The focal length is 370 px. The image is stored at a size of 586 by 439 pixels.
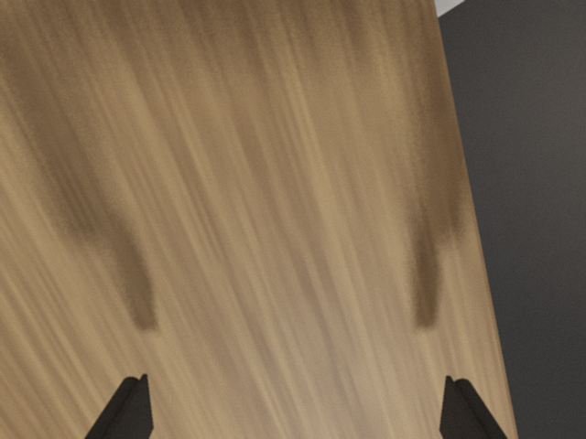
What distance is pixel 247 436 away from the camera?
160 mm

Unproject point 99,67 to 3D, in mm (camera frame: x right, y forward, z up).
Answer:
(-62, 118, 49)

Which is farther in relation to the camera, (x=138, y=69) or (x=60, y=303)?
(x=60, y=303)

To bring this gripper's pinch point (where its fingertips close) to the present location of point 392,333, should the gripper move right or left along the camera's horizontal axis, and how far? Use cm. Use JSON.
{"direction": "right", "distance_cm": 3.8}

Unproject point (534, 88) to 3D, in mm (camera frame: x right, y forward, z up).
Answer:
(550, 843, 300)

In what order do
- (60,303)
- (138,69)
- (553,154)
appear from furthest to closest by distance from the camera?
(553,154), (60,303), (138,69)

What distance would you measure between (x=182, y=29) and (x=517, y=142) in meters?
0.960

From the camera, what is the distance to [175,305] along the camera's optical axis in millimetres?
142

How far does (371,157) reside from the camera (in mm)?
126

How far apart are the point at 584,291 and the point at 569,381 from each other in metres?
0.292

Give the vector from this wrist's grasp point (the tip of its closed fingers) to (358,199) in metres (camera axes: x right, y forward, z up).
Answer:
(0.022, 0.004, 0.069)

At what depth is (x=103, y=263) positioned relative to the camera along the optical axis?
0.450ft

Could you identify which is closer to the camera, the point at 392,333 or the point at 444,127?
the point at 444,127

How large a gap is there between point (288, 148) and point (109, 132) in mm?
60

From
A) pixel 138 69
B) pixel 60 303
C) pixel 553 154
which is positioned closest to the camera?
pixel 138 69

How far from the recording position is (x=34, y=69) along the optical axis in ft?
0.387

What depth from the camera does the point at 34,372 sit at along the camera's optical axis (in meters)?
0.151

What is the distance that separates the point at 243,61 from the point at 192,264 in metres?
0.073

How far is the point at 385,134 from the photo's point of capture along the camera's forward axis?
0.123 m

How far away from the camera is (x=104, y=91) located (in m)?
0.120

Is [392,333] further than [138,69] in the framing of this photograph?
Yes

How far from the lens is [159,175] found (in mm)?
128

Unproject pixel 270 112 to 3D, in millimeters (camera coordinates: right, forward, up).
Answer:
(-7, 121, 35)

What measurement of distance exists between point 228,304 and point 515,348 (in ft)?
3.806

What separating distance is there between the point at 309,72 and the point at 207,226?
63 mm

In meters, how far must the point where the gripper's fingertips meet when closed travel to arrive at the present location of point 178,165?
0.090
